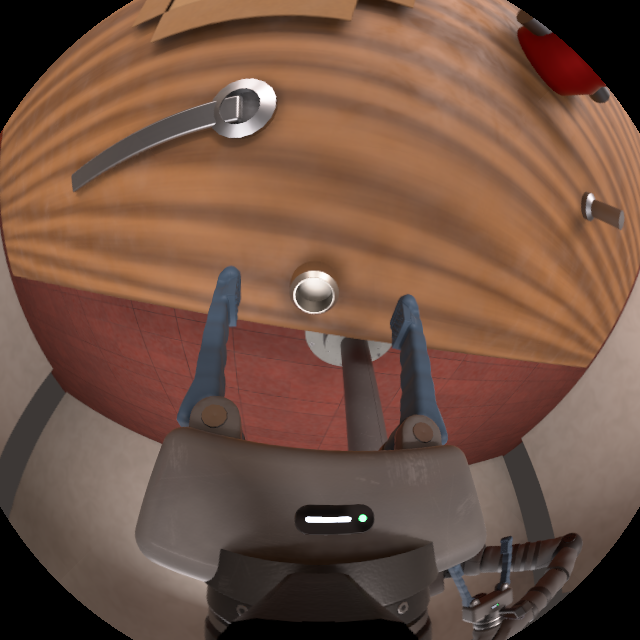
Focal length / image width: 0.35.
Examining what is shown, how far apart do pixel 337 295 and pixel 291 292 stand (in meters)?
0.04

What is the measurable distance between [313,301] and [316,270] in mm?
43

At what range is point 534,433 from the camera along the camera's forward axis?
8.714 feet

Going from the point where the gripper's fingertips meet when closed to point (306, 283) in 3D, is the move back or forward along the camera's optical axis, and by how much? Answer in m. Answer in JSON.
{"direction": "forward", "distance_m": 0.037}

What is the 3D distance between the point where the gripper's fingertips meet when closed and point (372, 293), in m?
0.07

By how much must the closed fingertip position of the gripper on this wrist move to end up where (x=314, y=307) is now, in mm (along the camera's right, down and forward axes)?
(-5, 7, 39)

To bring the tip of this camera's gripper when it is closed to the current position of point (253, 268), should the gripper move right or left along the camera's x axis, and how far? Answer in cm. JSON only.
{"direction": "left", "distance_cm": 6.5}

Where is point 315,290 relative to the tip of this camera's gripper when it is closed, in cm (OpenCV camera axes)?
(-0.4, -1.0, 4.2)

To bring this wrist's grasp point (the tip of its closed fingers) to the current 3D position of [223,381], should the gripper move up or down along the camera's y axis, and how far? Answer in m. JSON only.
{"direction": "down", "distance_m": 0.048}

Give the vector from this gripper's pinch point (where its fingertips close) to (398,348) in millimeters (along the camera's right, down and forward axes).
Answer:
(57, 40, -21)

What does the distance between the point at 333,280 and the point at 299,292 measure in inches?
1.66

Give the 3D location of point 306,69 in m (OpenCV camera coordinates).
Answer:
(-0.011, -0.208, 0.100)

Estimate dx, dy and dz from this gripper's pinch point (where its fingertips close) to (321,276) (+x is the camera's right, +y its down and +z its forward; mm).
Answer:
(1, -18, 12)

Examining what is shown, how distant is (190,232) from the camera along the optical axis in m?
0.18

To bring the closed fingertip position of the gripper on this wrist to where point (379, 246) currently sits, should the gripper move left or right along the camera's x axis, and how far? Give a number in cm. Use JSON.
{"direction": "right", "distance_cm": 5.5}

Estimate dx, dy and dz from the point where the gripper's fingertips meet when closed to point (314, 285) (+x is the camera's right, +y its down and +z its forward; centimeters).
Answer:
(-0.5, -1.4, 3.8)

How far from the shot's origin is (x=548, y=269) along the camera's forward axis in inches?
7.40

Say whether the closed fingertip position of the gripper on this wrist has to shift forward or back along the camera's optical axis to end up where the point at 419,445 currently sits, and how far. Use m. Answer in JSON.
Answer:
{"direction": "back", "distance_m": 0.109}

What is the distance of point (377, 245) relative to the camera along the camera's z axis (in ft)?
0.64

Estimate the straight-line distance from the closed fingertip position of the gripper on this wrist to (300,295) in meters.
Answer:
0.05
